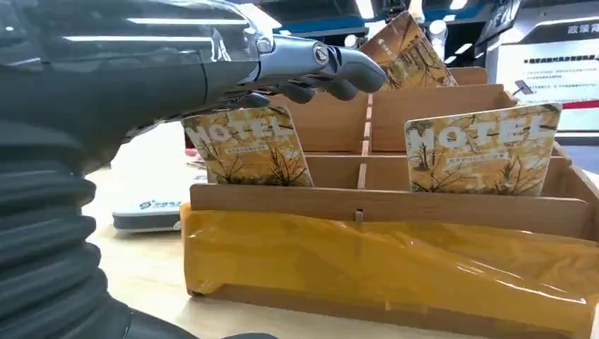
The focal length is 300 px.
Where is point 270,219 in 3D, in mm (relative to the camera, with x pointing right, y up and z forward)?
(-18, -26, 160)

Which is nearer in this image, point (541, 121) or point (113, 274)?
point (541, 121)

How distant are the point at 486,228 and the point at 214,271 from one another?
0.141 metres

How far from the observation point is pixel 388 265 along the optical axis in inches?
5.72

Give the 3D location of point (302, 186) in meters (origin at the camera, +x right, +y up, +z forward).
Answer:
(-0.001, -0.008, 0.161)

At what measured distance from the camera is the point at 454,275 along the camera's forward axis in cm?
13.8

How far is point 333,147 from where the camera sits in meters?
0.265

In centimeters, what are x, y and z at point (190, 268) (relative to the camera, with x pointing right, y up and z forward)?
(-6.6, -5.6, 17.3)

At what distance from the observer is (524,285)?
5.21 inches

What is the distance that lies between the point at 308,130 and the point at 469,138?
159 millimetres

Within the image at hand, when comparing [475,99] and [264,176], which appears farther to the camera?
[475,99]

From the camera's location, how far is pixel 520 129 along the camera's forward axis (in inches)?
4.50

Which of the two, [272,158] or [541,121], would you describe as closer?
[541,121]

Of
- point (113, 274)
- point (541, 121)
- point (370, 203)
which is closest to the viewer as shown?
point (541, 121)

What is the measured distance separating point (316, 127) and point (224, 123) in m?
0.135

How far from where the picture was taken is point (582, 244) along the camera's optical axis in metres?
0.126

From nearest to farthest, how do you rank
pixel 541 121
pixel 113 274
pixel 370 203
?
pixel 541 121 → pixel 370 203 → pixel 113 274

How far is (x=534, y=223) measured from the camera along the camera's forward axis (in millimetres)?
132

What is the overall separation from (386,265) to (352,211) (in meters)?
0.030

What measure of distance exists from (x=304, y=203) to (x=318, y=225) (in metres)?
0.013

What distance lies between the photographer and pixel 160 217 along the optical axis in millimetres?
261

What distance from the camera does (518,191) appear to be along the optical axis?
133 mm

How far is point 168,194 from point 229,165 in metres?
0.171
